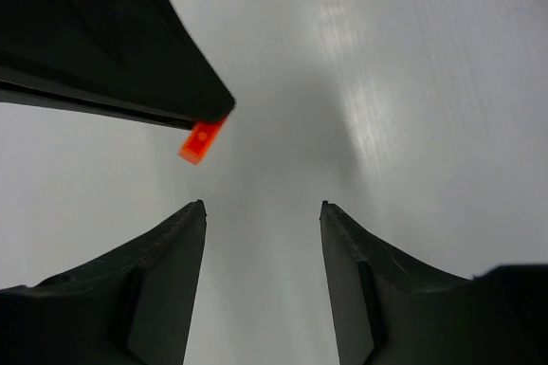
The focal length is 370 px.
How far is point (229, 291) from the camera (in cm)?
33.2
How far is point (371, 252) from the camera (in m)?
0.092
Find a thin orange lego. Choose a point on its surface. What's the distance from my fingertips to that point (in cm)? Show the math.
Where the fingertips would meet: pixel (261, 213), depth ~ 14.9 cm
Thin orange lego: pixel (204, 133), depth ~ 13.0 cm
Forward = object depth - fingertip depth = 13.0 - 14.9 = -1.9 cm
Right of the fingertips ~ -1.9 cm
Down from the fingertips ~ -3.0 cm
Total distance = sqrt(forward**2 + right**2 + down**2) = sqrt((-1.9)**2 + (-1.9)**2 + (-3.0)**2) = 4.0 cm
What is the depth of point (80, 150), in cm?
39.8
